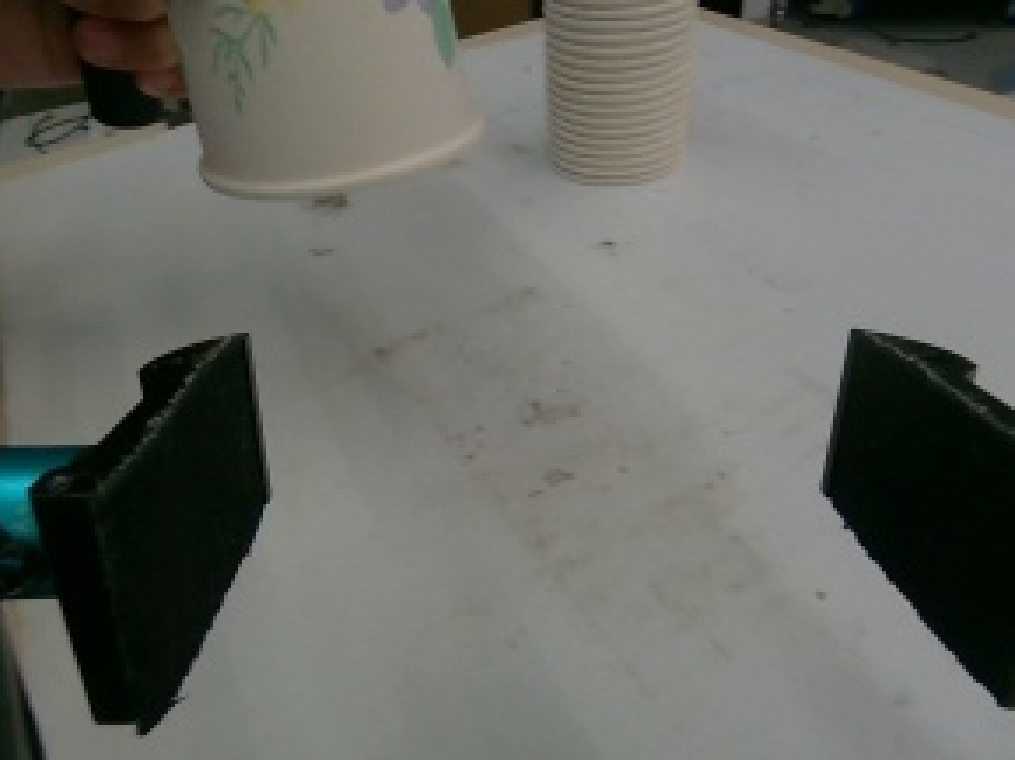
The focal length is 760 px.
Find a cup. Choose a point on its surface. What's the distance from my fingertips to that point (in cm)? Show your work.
Where the fingertips would meet: at (546, 463), depth ≈ 11.2 cm
Cup: at (334, 110), depth ≈ 15.1 cm
Ahead = object depth − fingertip depth = 15.1 − 11.2 = 3.9 cm
Right of the fingertips ≈ -3.9 cm
Down from the fingertips ≈ -6.8 cm
Distance = √(ahead² + right² + down²) = √(3.9² + (-3.9)² + (-6.8)²) = 8.8 cm
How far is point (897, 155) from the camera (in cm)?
38.4
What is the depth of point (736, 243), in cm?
33.8
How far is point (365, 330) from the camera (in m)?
0.315
